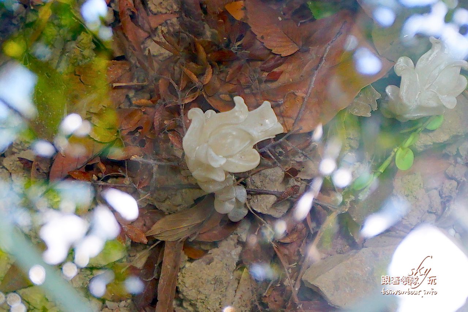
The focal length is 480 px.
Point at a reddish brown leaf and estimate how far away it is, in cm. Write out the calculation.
Pixel: (313, 76)
Edge pixels: (221, 111), (364, 41)
Size in pixels = sqrt((364 - 221)**2 + (111 - 41)**2) = 159 px
Physical size ~ 9.6 cm
Distance from the camera = focal length * physical size / size in pixels = 480 * 9.6 / 159 = 29.0 cm
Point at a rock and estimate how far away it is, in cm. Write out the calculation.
Pixel: (173, 194)
Edge pixels: (152, 190), (204, 194)
Size in pixels = sqrt((204 - 152)**2 + (194 - 190)**2) = 52 px
Physical size ~ 3.1 cm
Distance from the camera = focal length * physical size / size in pixels = 480 * 3.1 / 52 = 28.6 cm
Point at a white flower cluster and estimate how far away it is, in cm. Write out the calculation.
Pixel: (227, 150)
Edge pixels: (216, 209), (242, 99)
Size in pixels = sqrt((242 - 216)**2 + (209 - 99)**2) = 113 px
Physical size ~ 5.5 cm
Distance from the camera = focal length * physical size / size in pixels = 480 * 5.5 / 113 = 23.4 cm
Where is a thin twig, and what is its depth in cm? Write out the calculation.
Pixel: (315, 76)
Edge pixels: (292, 128), (345, 21)
Size in pixels = sqrt((345 - 292)**2 + (128 - 21)**2) = 119 px
Physical size ~ 7.0 cm
Distance from the camera = focal length * physical size / size in pixels = 480 * 7.0 / 119 = 28.2 cm
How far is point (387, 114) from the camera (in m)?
0.300
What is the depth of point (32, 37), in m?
0.282
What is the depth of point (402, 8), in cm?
29.4
